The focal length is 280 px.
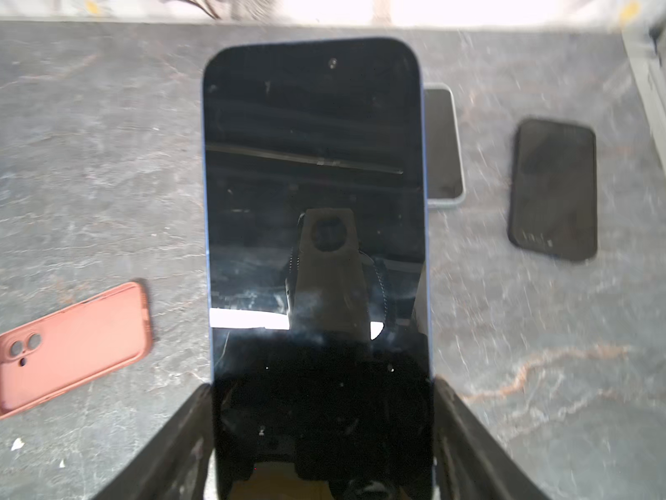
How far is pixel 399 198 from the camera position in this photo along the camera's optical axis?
87mm

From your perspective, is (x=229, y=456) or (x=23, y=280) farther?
(x=23, y=280)

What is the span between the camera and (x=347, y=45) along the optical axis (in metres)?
0.087

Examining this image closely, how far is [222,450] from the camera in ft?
0.299

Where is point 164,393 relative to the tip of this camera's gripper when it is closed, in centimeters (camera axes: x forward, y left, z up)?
(16.0, 15.0, -7.6)

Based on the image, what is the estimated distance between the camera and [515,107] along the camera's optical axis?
34.4 centimetres

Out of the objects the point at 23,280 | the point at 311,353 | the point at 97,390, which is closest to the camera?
the point at 311,353

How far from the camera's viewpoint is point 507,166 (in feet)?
1.041

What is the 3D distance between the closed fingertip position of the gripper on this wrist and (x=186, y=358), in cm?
22.1

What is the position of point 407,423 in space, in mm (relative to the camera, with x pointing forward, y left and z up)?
(92, -23, -51)

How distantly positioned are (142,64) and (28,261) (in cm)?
29.4

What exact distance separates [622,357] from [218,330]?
0.330 meters

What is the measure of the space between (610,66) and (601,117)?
0.083m

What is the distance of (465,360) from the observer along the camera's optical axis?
10.08 inches

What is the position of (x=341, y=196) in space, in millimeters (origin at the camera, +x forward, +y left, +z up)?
(87, -2, 16)

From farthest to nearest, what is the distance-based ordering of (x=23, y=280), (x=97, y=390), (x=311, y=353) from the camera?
(x=23, y=280) → (x=97, y=390) → (x=311, y=353)

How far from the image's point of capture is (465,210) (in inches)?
11.90

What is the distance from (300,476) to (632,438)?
290 mm

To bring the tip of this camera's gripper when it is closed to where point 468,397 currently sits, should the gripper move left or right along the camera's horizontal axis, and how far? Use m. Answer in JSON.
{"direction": "right", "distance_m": 0.118}

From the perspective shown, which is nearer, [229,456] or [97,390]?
[229,456]

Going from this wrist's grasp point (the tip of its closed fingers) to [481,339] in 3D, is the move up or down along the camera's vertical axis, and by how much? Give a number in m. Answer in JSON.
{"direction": "down", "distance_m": 0.027}

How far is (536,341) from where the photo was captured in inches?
10.21

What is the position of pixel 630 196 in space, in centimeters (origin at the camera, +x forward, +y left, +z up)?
(30.0, -30.3, 5.2)

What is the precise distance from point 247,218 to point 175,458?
6.3cm

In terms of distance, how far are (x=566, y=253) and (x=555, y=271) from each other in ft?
0.060

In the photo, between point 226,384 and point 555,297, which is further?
point 555,297

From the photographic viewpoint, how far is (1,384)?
263 mm
